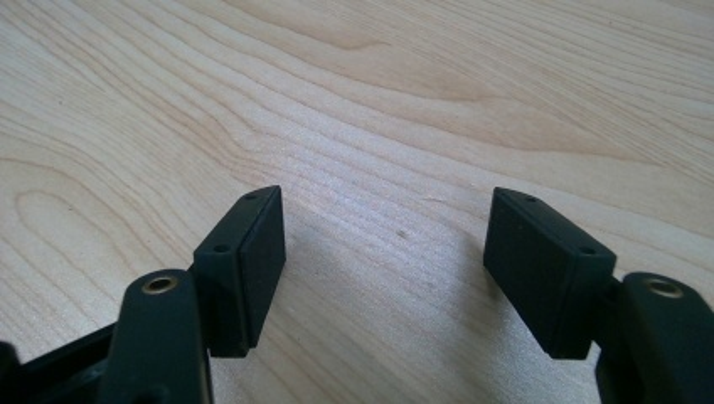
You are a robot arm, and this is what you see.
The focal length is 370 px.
Prompt: distance camera the spot at (642, 123)
Give it in mm. Just the number.
Response: 133

Prompt: distance camera the spot at (526, 170)
Give it in mm. Just the number.
Response: 123

Prompt: distance camera the spot at (436, 150)
Give it in mm. Just the number.
Response: 126

